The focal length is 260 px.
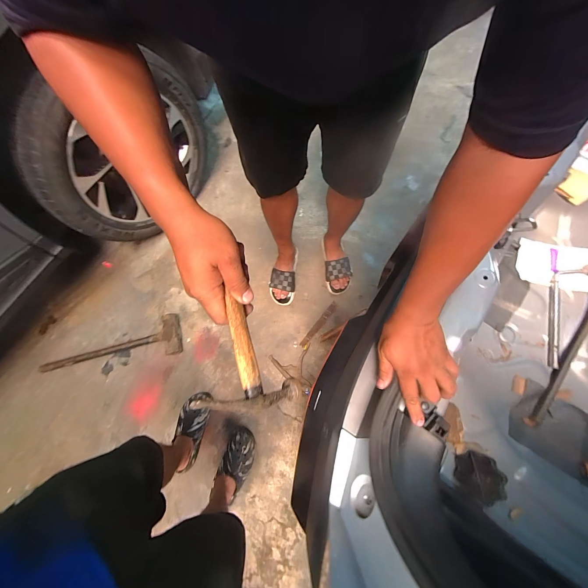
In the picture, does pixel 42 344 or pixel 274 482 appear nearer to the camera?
pixel 274 482

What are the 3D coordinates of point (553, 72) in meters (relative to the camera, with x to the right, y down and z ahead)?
(0.190, -0.162, 0.194)

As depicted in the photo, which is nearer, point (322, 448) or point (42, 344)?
point (322, 448)

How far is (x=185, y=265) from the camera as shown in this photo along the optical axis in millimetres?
294

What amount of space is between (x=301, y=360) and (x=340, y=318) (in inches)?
9.60

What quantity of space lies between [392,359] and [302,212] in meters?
0.97

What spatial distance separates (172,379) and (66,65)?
1.04 metres

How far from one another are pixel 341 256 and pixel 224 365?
0.67m

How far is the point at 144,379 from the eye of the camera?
1.09 m

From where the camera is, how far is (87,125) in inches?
11.88

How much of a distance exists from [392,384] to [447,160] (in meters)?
1.28

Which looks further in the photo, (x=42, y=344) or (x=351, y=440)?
(x=42, y=344)

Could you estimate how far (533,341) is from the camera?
2.149 ft

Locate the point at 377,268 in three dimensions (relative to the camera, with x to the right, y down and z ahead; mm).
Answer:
(377, -115, 1190)

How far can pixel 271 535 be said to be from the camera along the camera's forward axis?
3.034ft

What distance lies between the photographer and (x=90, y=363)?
42.84 inches

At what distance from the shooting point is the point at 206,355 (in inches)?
43.82

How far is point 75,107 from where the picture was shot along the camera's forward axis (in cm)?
29.3

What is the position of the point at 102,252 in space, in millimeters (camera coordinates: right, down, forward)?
(-905, -198, 1250)

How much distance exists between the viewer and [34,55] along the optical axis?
0.27 metres

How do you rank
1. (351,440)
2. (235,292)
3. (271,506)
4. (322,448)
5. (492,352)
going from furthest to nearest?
(271,506), (492,352), (322,448), (351,440), (235,292)

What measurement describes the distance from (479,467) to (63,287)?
1566 millimetres

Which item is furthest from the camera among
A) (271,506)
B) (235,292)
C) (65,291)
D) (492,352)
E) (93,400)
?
(65,291)
